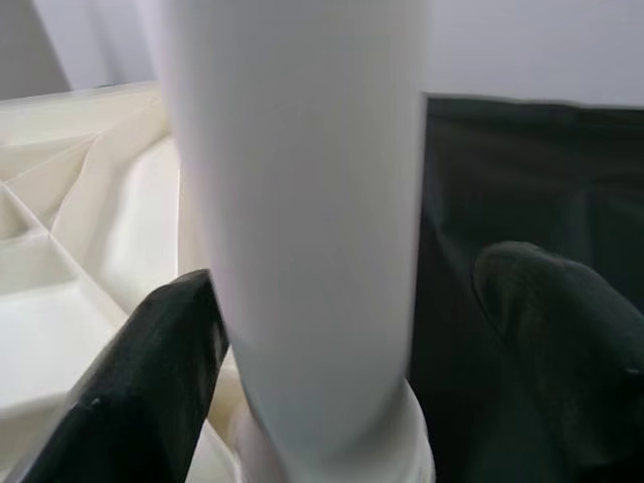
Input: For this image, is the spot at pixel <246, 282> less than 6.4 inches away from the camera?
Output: Yes
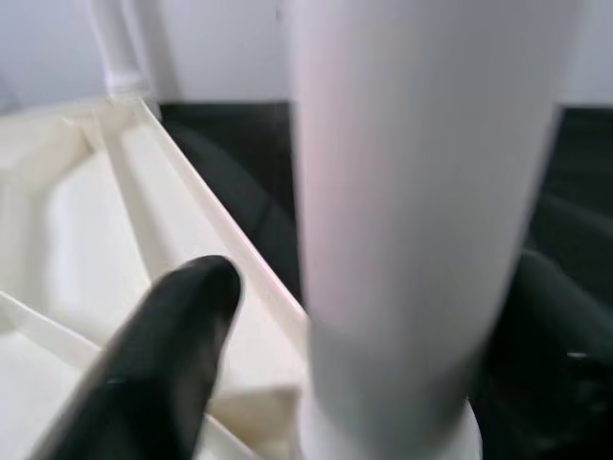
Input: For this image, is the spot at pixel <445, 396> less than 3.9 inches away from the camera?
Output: Yes
